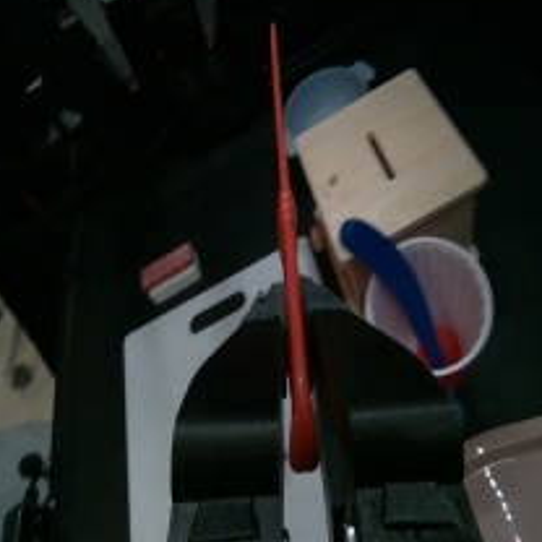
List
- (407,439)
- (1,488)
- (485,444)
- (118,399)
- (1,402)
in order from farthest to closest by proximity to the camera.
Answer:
1. (1,402)
2. (1,488)
3. (118,399)
4. (485,444)
5. (407,439)

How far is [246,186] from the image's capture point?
614 millimetres

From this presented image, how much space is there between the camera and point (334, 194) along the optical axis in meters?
0.416

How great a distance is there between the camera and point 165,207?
650 mm

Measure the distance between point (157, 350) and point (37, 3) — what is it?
19.67 inches

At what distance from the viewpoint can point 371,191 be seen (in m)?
0.402

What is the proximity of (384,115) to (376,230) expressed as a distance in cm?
14.6

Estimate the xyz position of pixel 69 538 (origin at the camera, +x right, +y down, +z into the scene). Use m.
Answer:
(-0.226, 0.224, 0.464)

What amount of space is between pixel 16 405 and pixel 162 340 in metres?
1.206

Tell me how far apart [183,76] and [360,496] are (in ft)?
2.089

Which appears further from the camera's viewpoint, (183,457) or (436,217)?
(436,217)

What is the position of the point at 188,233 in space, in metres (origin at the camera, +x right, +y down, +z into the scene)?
(-0.122, -0.042, 0.608)

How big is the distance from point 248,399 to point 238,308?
444 millimetres

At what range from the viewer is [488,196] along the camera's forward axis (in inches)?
19.13

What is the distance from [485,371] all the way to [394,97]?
0.234 meters

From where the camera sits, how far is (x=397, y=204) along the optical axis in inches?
15.24

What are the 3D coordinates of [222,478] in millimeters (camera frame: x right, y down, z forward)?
(-8, 27, 72)

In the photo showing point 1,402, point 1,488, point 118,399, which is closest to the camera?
point 118,399

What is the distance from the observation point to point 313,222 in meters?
0.542

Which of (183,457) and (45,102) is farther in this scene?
(45,102)

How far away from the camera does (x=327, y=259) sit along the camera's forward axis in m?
0.513

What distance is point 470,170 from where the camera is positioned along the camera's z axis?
375mm

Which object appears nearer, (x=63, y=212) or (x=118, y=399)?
(x=118, y=399)
